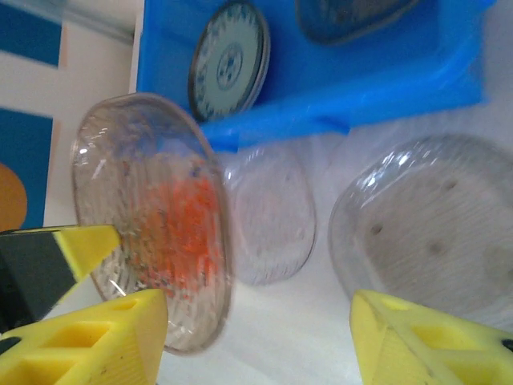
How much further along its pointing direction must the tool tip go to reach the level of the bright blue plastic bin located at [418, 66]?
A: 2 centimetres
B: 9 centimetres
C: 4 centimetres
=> B
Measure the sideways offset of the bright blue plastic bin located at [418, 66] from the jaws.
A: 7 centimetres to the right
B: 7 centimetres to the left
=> A
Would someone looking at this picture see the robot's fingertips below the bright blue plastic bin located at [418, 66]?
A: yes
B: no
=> A
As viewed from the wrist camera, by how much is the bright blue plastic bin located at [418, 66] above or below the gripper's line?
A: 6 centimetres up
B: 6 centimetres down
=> A
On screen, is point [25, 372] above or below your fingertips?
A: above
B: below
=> B
